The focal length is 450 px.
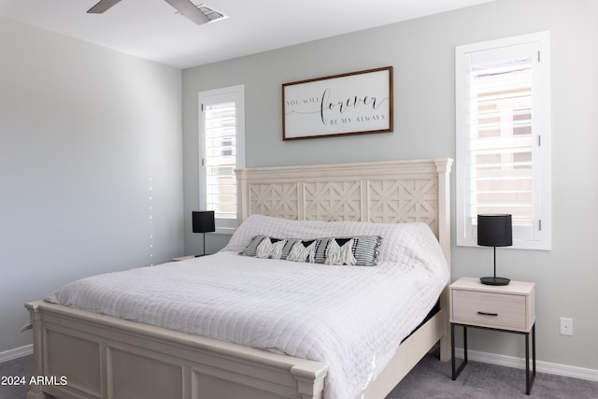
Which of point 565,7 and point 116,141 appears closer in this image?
point 565,7

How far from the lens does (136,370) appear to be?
7.46 feet

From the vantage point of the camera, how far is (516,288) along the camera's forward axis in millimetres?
2932

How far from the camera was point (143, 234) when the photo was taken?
15.2 feet

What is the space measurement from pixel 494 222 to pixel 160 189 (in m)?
3.34

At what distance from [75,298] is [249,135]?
8.03ft

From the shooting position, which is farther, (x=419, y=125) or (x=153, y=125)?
(x=153, y=125)

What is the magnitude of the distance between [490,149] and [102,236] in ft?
11.3

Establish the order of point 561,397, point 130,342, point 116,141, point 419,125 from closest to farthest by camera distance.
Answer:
1. point 130,342
2. point 561,397
3. point 419,125
4. point 116,141

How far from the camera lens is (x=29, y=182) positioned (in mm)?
3662

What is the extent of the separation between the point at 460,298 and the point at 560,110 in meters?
1.46

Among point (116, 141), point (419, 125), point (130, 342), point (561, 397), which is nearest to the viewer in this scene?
point (130, 342)

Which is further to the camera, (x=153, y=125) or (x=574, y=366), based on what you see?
(x=153, y=125)

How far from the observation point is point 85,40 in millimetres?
4094

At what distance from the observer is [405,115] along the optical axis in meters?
3.72

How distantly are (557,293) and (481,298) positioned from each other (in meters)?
0.64

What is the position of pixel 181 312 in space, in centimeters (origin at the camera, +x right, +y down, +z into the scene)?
(-56, 54, 216)

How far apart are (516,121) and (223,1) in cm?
228

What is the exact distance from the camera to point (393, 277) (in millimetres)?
2770

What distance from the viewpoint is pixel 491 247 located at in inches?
126

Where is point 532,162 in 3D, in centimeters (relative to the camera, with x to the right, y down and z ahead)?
(165, -26, 320)

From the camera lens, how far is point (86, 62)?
13.5 ft

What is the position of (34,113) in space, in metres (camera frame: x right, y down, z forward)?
(-2.17, -0.70, 3.71)
